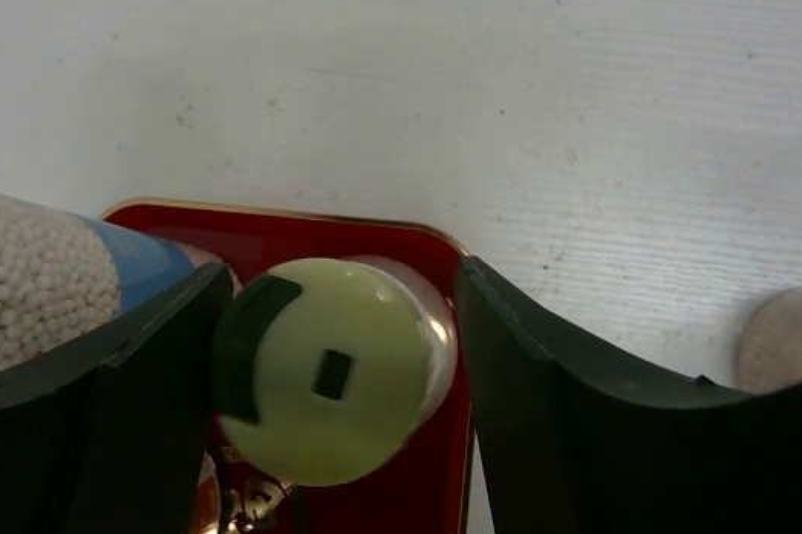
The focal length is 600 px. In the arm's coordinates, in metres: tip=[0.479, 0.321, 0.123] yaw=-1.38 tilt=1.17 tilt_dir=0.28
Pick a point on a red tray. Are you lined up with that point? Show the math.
Red tray: at (406, 510)
Where the gripper would land if lowered vertically: (342, 273)
Gap right in the image ≈ -0.001 m
Gap up in the image ≈ -0.072 m
Image right, in the arm's axes = (cos(yaw), sin(yaw)) = (cos(-1.38), sin(-1.38)) = (0.190, -0.982)
Image up, in the arm's axes = (-sin(yaw), cos(yaw)) = (0.982, 0.190)
Move = gap right × image right + gap up × image up = -0.001 × (0.190, -0.982) + (-0.072) × (0.982, 0.190) = (-0.071, -0.013) m
New position = tip + move = (0.479, 0.321) + (-0.071, -0.013) = (0.408, 0.308) m
Length of the move = √((-0.071)² + (-0.013)²) = 0.072 m
Lined up (within 0.02 m)? 0.072 ≥ 0.02, so no
